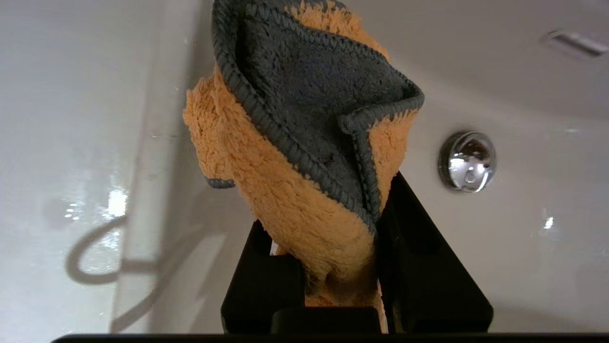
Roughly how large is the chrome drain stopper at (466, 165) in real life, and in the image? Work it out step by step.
Real span ≈ 6.5 cm
Edges: (466, 130), (466, 192)
Span in pixels = 192 - 130 = 62 px
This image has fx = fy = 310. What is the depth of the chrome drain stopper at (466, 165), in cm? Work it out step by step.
Depth = focal length × real span / span in pixels = 310 × 6.5 / 62 = 32.5 cm
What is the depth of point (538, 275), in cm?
36.9
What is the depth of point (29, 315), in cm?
18.6
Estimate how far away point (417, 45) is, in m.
0.287
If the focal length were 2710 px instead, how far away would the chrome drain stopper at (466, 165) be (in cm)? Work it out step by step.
Depth = focal length × real span / span in pixels = 2710 × 6.5 / 62 = 284.1 cm
